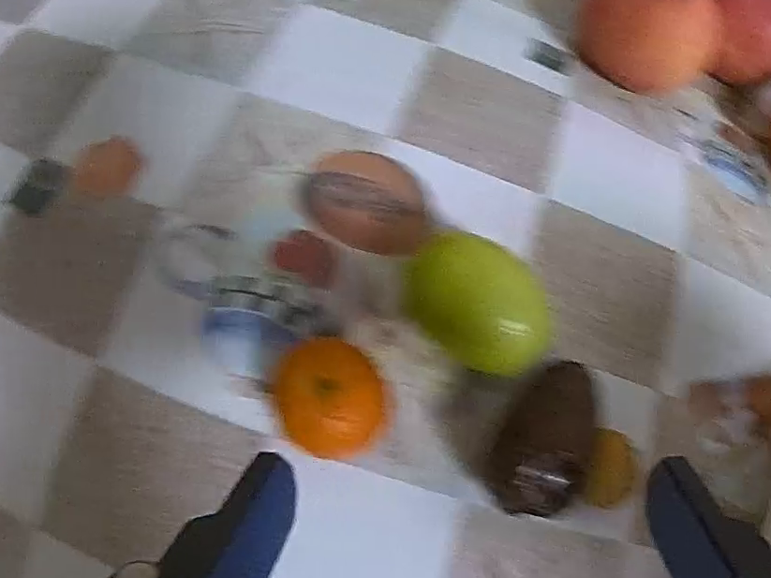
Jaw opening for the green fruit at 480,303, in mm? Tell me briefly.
In reality, the green fruit at 480,303 is 52 millimetres wide.

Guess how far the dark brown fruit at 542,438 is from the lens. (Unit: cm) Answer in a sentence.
The camera is separated from the dark brown fruit at 542,438 by 16.4 centimetres.

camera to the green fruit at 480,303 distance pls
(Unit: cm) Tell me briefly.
The depth of the green fruit at 480,303 is 17.0 centimetres.

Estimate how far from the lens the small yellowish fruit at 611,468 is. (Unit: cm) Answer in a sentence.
The estimated depth of the small yellowish fruit at 611,468 from the camera is 17.4 centimetres.

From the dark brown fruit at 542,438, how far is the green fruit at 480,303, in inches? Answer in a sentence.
distance from the dark brown fruit at 542,438 to the green fruit at 480,303 is roughly 1.7 inches

